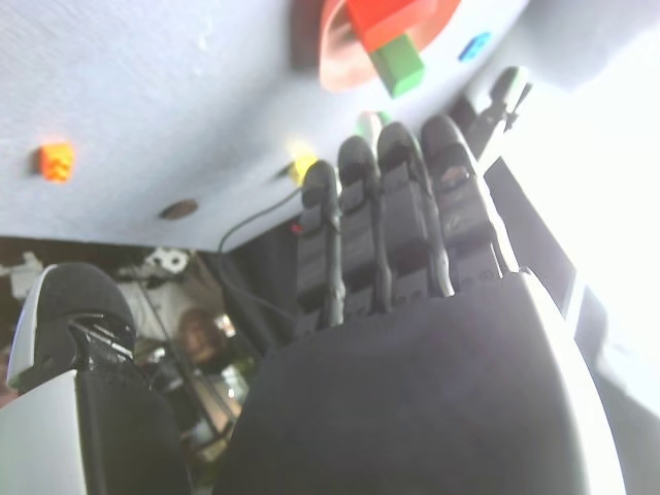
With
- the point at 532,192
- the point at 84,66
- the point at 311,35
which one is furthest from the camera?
the point at 532,192

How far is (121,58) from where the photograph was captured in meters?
0.190

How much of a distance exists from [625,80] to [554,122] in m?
0.104

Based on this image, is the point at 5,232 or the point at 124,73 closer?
the point at 124,73

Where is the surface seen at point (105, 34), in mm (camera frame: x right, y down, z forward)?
(-129, -119, 172)

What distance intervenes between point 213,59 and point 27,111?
113 mm

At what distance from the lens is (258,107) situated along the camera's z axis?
0.312m

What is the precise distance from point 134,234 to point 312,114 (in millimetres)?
266

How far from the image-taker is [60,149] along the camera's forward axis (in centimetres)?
22.5

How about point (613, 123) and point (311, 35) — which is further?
point (613, 123)

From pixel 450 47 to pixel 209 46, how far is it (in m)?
0.301

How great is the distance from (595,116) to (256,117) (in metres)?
0.414

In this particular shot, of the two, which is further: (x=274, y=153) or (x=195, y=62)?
(x=274, y=153)

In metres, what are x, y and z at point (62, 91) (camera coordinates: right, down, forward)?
(-0.166, -0.098, 0.189)

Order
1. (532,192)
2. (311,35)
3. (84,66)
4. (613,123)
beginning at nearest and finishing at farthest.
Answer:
(84,66) < (311,35) < (613,123) < (532,192)

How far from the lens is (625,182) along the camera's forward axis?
438 millimetres

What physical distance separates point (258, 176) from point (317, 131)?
0.105m

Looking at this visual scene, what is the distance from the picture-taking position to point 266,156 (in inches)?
16.66

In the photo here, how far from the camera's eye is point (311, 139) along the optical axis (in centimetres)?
44.8

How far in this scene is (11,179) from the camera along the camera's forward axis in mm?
229

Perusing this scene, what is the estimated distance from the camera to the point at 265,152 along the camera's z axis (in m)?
0.411

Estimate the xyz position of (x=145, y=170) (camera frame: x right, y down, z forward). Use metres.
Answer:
(-0.190, -0.085, 0.310)

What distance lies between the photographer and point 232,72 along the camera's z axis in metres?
0.251
